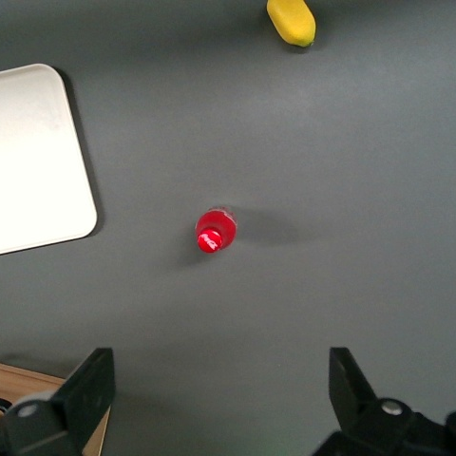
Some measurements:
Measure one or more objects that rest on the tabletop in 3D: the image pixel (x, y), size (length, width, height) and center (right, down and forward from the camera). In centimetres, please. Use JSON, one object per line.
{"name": "red bottle", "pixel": [216, 229], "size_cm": [4.9, 4.7, 14.7], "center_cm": [-1.4, -0.3, 51.9]}

